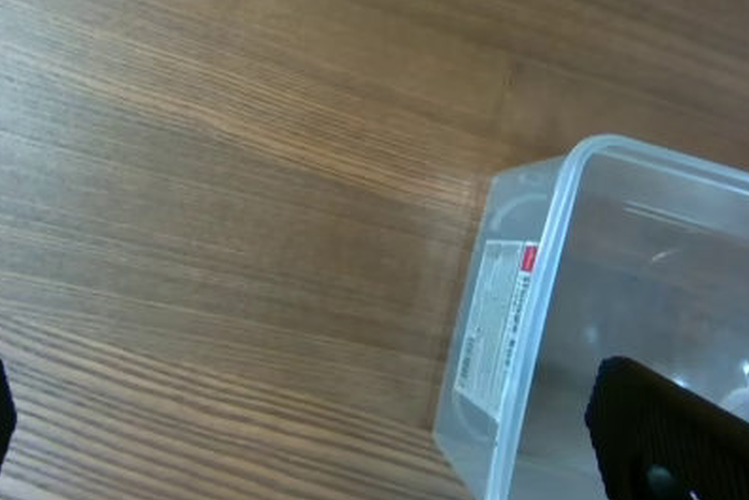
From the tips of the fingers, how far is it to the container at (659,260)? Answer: Approximately 0.350 m
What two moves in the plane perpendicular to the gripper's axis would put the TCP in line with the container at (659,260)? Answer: Right: 0.215 m / down: 0.139 m
